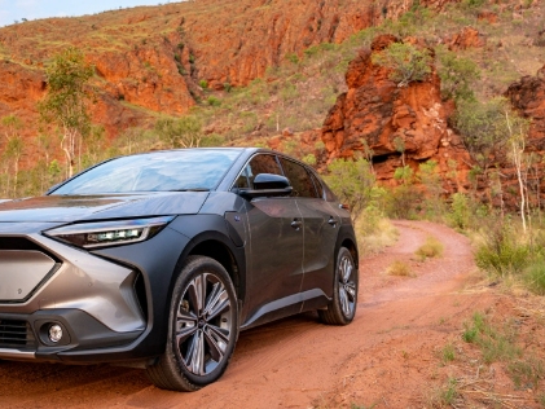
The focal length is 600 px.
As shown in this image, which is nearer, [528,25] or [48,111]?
[48,111]

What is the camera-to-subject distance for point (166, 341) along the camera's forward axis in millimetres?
3412

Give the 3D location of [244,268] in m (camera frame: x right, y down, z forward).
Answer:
(-0.20, 0.46, 4.24)

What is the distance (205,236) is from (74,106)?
24965mm

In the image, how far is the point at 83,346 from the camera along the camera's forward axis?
315cm

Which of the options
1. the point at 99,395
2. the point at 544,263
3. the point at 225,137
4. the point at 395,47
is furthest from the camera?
the point at 225,137

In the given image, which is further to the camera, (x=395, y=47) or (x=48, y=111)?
(x=395, y=47)

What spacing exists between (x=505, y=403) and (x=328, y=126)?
4550 centimetres

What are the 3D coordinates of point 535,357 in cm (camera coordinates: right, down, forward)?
(185, 108, 428)

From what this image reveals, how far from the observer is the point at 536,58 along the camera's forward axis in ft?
219

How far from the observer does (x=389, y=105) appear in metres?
44.1

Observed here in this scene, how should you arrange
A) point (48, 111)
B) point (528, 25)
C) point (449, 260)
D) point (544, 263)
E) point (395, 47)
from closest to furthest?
1. point (544, 263)
2. point (449, 260)
3. point (48, 111)
4. point (395, 47)
5. point (528, 25)

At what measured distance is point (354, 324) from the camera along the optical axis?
21.0 ft

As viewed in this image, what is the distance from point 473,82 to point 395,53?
15723 millimetres

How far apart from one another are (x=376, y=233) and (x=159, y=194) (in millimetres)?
19309

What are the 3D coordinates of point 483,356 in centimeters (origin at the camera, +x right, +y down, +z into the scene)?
(149, 108, 429)

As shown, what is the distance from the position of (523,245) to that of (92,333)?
9.89 m

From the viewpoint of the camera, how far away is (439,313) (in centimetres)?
646

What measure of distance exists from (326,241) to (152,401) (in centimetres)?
283

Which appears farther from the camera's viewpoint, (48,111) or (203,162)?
(48,111)

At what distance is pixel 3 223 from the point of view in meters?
3.39

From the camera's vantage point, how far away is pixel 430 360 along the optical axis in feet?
13.9

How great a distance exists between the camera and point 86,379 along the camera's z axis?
13.2 feet
